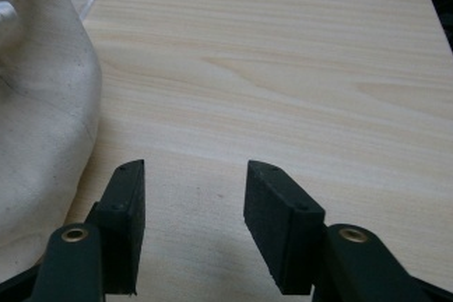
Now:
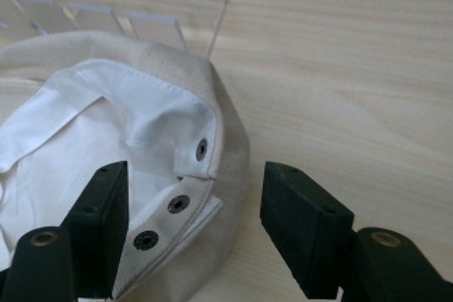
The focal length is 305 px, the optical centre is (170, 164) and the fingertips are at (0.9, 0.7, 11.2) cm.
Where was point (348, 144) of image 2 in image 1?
[218, 98]
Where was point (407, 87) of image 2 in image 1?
[263, 54]
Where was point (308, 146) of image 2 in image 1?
[178, 101]
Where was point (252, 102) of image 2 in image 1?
[117, 68]
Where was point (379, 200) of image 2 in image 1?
[258, 145]
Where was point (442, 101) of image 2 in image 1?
[294, 63]
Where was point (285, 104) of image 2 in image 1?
[152, 68]
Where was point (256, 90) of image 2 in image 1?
[121, 58]
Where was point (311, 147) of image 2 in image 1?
[181, 102]
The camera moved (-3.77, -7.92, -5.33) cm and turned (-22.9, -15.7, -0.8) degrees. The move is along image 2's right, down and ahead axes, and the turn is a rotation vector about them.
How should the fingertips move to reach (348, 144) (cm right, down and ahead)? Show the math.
Match in image 1: (218, 98)
Lens distortion: small
With the camera's turn undone = (218, 98) rotated by (22.9, 15.7, 0.8) degrees = (334, -65)
Shift in y = -65 - 144 = -209 px
Pixels from centre = -65 - 164 = -229 px
Depth = (focal length * move down - pixels from centre * move ahead) / shift = (305 * (-7.92) - (-229) * (-5.33)) / (-209) = (-2415.6 - 1220.57) / (-209) = -3636.17 / (-209) = 17.4 cm
Right of the camera: about 10.3 cm
Down from the camera: about -1.1 cm
From the fingertips = (right, down, depth) - fingertips = (10.3, -1.1, 17.4) - (0.9, 0.7, 11.2) = (9.4, -1.8, 6.2) cm
Between the fingers? no
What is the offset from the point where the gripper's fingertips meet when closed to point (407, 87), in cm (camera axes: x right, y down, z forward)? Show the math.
Match in image 1: (263, 54)
Lens distortion: small
With the camera's turn undone = (263, 54) rotated by (22.9, 15.7, 0.8) degrees = (420, -154)
Shift in y = -154 - 87 = -241 px
Pixels from centre = -154 - 164 = -318 px
Depth = (focal length * move down - pixels from centre * move ahead) / shift = (305 * (-7.92) - (-318) * (-5.33)) / (-241) = (-2415.6 - 1694.94) / (-241) = -4110.54 / (-241) = 17.1 cm
Right of the camera: about 13.5 cm
Down from the camera: about -4.4 cm
From the fingertips = (right, down, depth) - fingertips = (13.5, -4.4, 17.1) - (0.9, 0.7, 11.2) = (12.6, -5.1, 5.9) cm
Between the fingers? no
